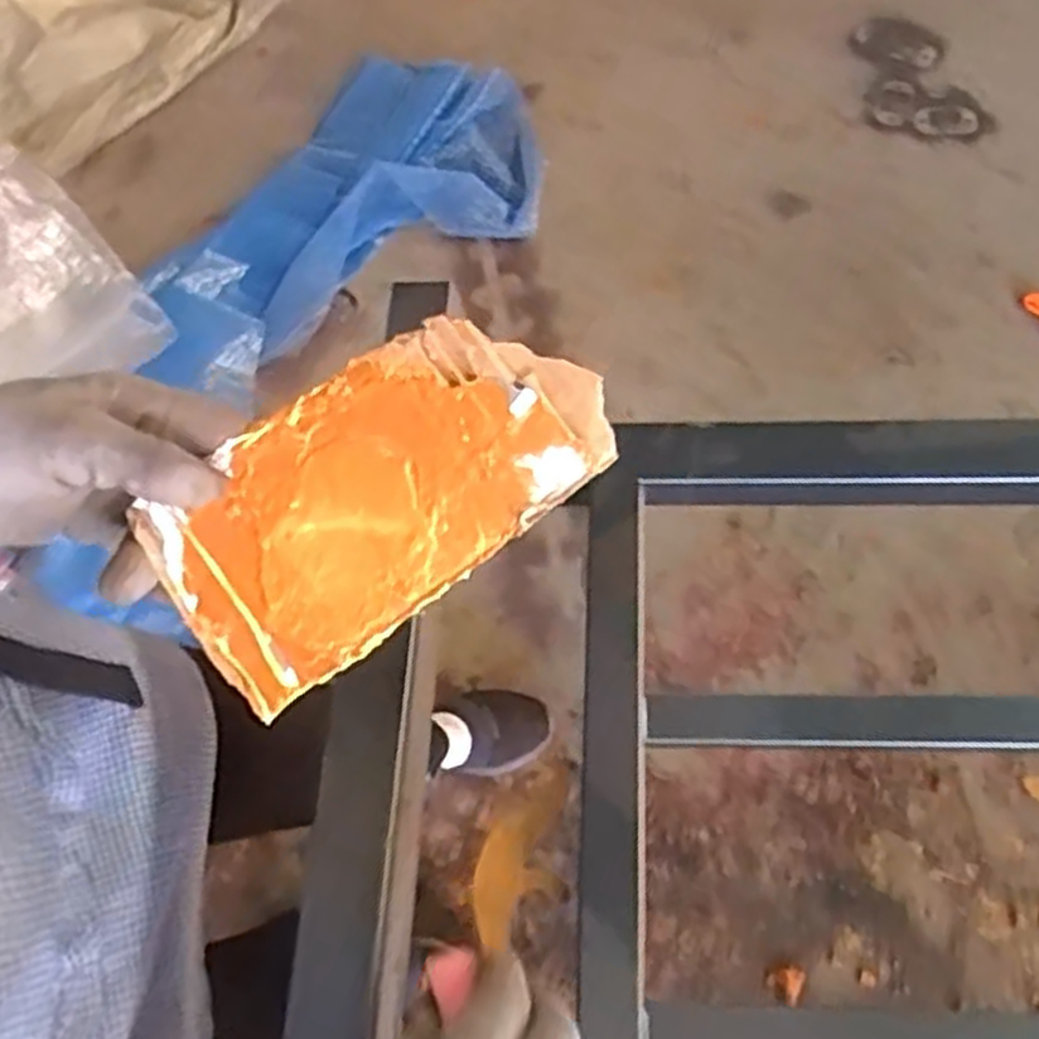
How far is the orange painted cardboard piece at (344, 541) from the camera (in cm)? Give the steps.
Opposite edges: (194, 639), (592, 371)
Real size ≈ 21.2 cm
Apparent size = √((592 − 194)² + (639 − 371)²) = 480 px
Focal length ≈ 930 px
Distance = focal length × real size ÷ apparent size = 930 × 21.2 ÷ 480 = 41.1 cm
